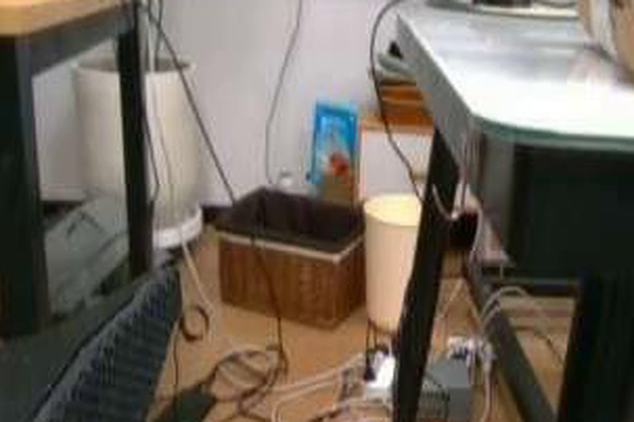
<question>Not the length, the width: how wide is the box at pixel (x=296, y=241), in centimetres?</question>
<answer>about 43.8 centimetres</answer>
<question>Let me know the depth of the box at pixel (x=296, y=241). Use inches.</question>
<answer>about 78.1 inches</answer>
